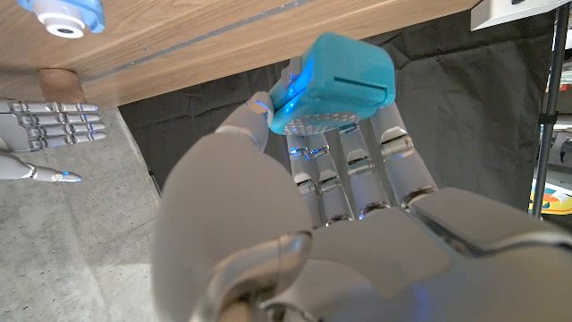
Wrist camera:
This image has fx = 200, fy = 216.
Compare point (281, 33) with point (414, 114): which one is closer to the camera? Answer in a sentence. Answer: Between point (281, 33) and point (414, 114), the one that comes first in depth is point (281, 33).
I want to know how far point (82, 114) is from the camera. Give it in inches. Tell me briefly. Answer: The camera is separated from point (82, 114) by 16.1 in.
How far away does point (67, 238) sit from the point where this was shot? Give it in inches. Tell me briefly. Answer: The distance from the camera to point (67, 238) is 28.8 in.
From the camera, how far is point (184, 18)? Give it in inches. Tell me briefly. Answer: Measured from the camera, point (184, 18) is 12.3 in away.
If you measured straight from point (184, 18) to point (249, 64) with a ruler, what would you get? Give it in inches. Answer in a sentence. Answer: In the real scene, point (184, 18) and point (249, 64) are separated by 11.3 in, point to point.
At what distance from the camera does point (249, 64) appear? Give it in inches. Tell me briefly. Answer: In camera coordinates, point (249, 64) has a depth of 23.1 in.
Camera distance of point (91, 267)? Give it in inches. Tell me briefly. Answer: Point (91, 267) appears at a camera distance of 31.2 in.
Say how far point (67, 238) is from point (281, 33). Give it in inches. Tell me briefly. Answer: The Euclidean distance from point (67, 238) to point (281, 33) measures 39.0 in.
